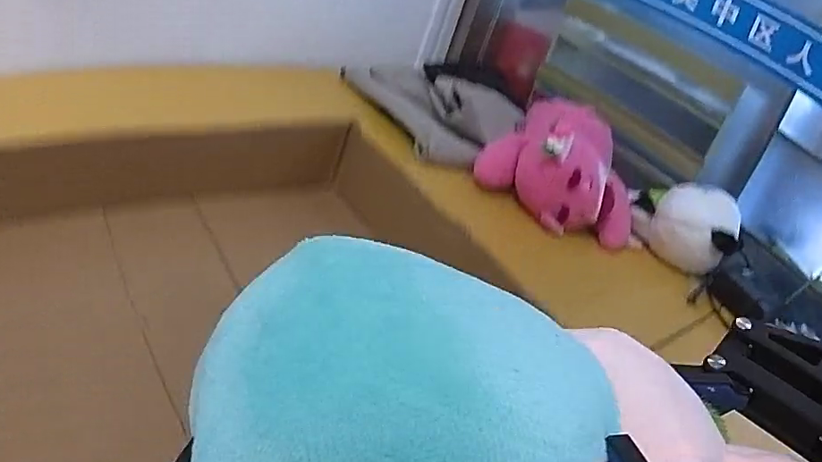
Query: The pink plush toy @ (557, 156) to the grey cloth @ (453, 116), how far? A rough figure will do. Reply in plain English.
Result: 206mm or so.
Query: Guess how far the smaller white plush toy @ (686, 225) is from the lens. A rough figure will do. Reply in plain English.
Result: Close to 675mm.
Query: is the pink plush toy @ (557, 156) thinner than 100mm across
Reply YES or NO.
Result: NO
